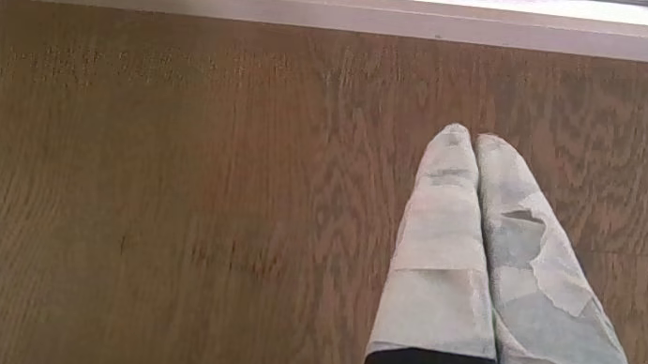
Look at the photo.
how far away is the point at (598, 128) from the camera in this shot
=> 60.4 centimeters.
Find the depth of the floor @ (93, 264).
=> 64.9 centimeters.
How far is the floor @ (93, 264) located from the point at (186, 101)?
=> 18.8 centimeters.
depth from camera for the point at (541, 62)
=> 62.5 centimeters.
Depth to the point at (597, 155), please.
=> 59.8 centimeters.
